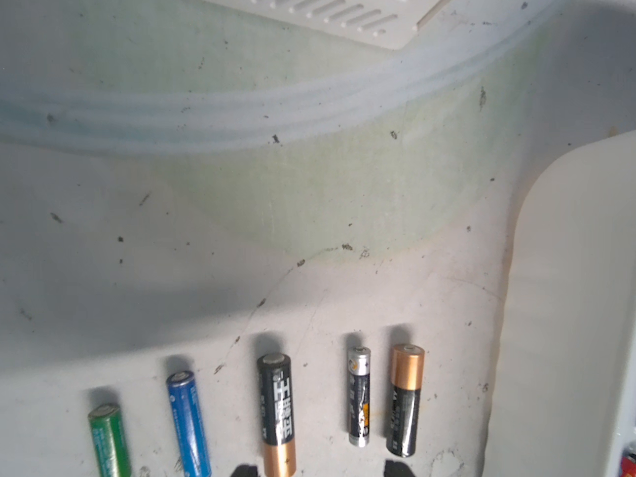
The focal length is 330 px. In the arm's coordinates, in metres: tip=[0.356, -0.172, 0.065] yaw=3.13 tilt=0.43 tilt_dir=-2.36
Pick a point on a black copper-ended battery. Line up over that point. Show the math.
Black copper-ended battery: pixel (273, 365)
Spot straight below the gripper: (290, 395)
Gap right in the picture ≈ -0.006 m
Gap up in the picture ≈ 0.012 m
Picture right, in the arm's axes = (cos(yaw), sin(yaw)) = (cos(3.13), sin(3.13)) = (-1.000, 0.012)
Picture up, in the arm's axes = (-sin(yaw), cos(yaw)) = (-0.012, -1.000)
Move = gap right × picture right + gap up × picture up = -0.006 × (-1.000, 0.012) + 0.012 × (-0.012, -1.000) = (0.006, -0.012) m
Goal = tip + move = (0.356, -0.172) + (0.006, -0.012) = (0.362, -0.184) m
Length of the move = √(0.006² + (-0.012)²) = 0.013 m
Lined up before moving (within 0.02 m)? 0.013 < 0.02, so yes
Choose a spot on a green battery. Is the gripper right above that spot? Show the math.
Green battery: pixel (105, 422)
Spot straight below the gripper: (290, 395)
Gap right in the picture ≈ -0.067 m
Gap up in the picture ≈ -0.003 m
Picture right, in the arm's axes = (cos(yaw), sin(yaw)) = (cos(3.13), sin(3.13)) = (-1.000, 0.012)
Picture up, in the arm's axes = (-sin(yaw), cos(yaw)) = (-0.012, -1.000)
Move = gap right × picture right + gap up × picture up = -0.067 × (-1.000, 0.012) + (-0.003) × (-0.012, -1.000) = (0.067, 0.002) m
Goal = tip + move = (0.356, -0.172) + (0.067, 0.002) = (0.423, -0.170) m
Length of the move = √(0.067² + 0.002²) = 0.067 m
Lined up (within 0.02 m)? 0.067 ≥ 0.02, so no
